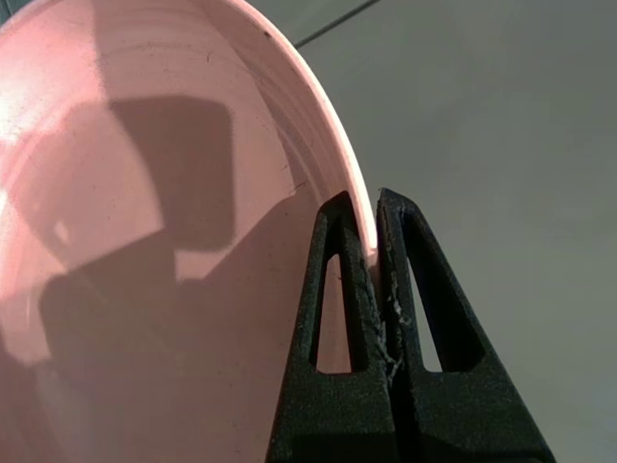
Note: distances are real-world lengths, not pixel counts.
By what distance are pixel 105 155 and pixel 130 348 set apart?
6.7cm

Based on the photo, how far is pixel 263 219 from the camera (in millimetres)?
159

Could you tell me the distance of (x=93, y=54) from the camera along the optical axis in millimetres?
175

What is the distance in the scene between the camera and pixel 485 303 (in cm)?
31.2

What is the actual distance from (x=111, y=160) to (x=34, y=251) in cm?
4.8

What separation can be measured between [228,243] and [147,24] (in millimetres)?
71

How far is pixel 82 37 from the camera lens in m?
0.172

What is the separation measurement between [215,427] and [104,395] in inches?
1.78

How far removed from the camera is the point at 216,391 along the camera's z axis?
0.550 ft

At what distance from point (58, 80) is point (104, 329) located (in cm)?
8.6

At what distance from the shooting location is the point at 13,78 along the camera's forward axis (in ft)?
0.594

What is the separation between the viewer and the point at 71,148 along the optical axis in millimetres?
190

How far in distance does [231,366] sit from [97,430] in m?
0.059

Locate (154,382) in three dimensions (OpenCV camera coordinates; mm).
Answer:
(-52, 50, 178)

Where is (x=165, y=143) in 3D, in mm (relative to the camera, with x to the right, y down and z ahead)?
(-47, -29, 174)

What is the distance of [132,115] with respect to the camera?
178 mm

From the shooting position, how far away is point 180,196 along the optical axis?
6.81 inches

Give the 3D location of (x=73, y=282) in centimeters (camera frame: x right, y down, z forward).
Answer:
(-8.4, 1.8, 19.3)
